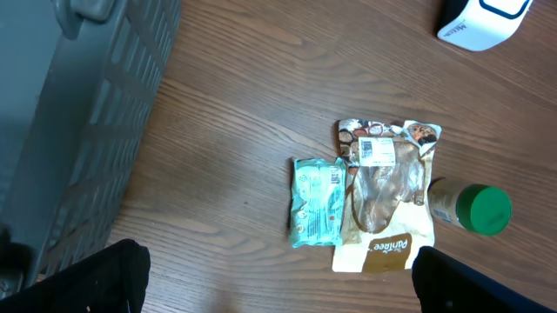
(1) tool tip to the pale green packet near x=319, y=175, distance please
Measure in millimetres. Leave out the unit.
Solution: 292
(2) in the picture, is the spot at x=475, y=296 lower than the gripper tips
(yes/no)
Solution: yes
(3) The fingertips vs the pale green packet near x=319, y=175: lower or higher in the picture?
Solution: lower
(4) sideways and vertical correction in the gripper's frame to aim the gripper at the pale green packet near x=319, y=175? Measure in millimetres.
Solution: 54 right, 117 down
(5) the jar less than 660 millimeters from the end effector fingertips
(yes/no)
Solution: yes
